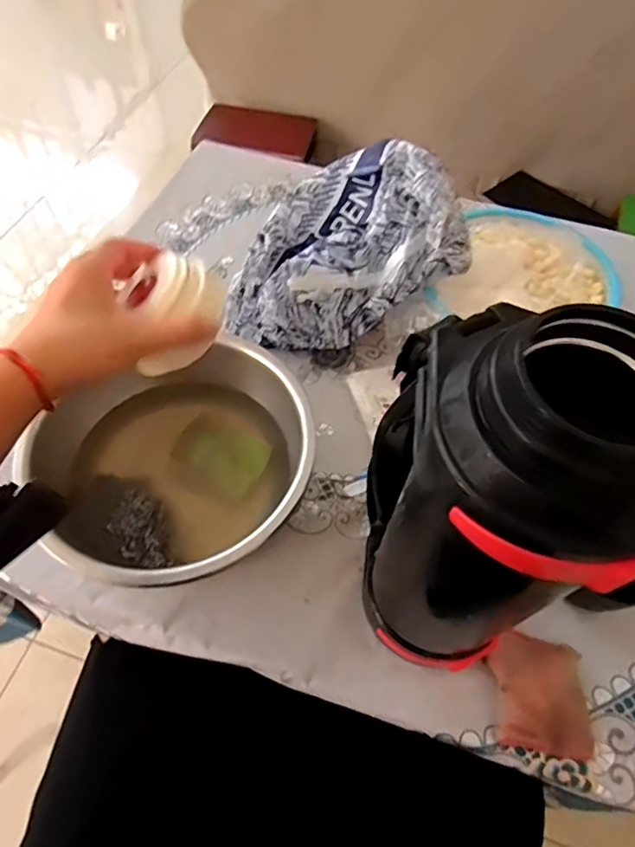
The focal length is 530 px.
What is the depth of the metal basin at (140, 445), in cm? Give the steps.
Edges: (42, 546), (314, 434)
Physical size: about 32.4 cm
Apparent size = sqrt((314 - 42)^2 + (546 - 434)^2) = 294 px
Depth = focal length * physical size / apparent size = 530 * 32.4 / 294 = 58.4 cm
